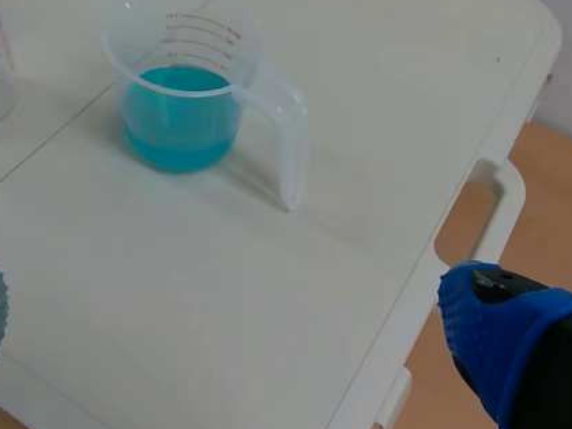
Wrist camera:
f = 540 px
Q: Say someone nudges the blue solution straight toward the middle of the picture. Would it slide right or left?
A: Right
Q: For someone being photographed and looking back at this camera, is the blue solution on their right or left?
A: Right
